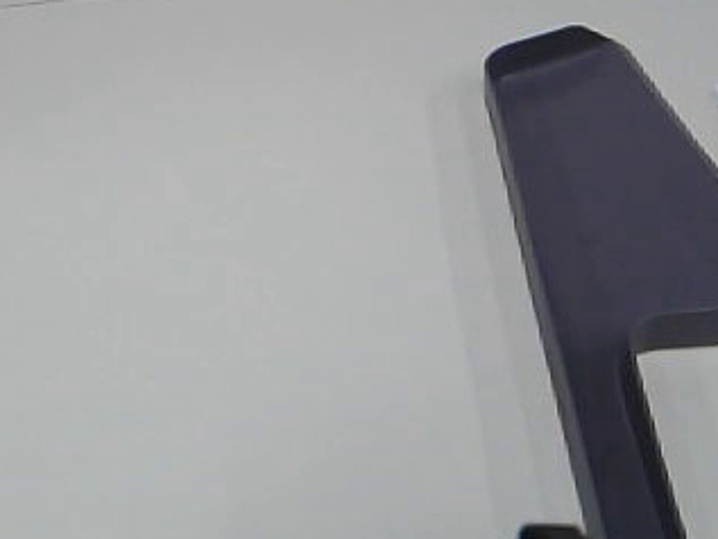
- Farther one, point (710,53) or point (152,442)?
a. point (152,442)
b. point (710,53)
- b
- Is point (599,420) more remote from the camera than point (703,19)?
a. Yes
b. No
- b
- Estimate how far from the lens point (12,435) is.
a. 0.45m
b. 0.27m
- a
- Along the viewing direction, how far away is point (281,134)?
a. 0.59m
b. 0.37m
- a
